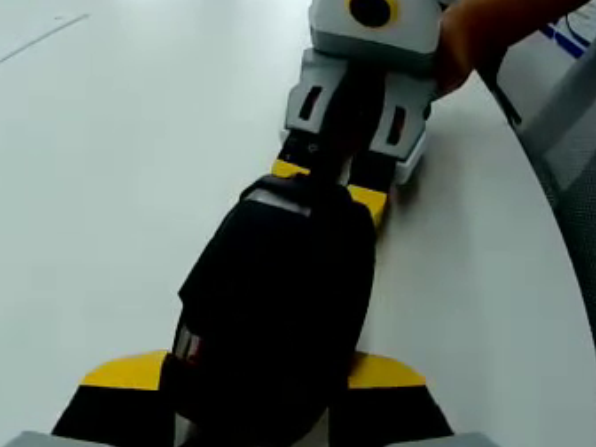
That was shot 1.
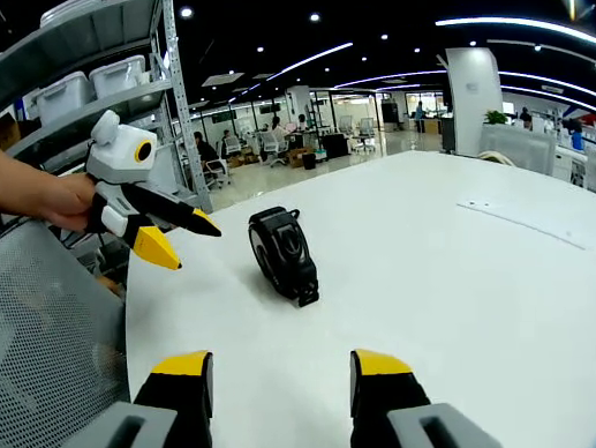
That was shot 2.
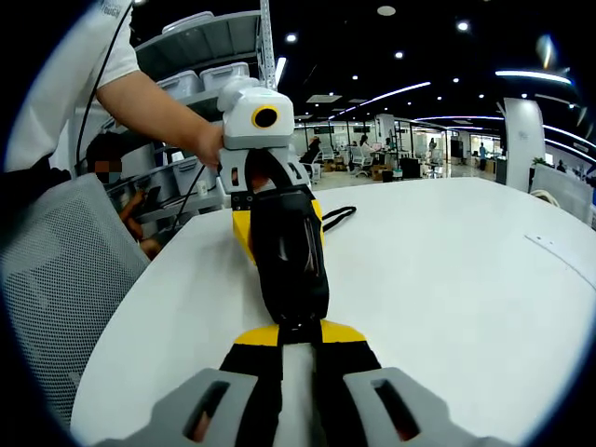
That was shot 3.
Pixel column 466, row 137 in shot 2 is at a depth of 381.9 cm.
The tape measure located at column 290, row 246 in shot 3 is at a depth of 11.4 cm.
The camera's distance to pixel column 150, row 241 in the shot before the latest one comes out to 18.3 cm.
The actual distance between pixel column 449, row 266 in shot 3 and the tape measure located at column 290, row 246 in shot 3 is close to 16.2 cm.
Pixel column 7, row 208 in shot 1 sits 17.0 cm from the camera.
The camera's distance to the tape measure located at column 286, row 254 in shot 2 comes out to 23.8 cm.
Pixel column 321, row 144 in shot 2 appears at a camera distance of 451.5 cm.
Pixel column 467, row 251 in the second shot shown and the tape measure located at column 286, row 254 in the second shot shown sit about 24.2 cm from each other.
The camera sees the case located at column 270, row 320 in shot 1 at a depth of 8.1 cm.
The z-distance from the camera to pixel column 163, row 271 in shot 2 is 35.4 cm.
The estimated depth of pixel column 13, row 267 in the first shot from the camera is 14.8 cm.
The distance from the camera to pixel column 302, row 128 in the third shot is 509.7 cm.
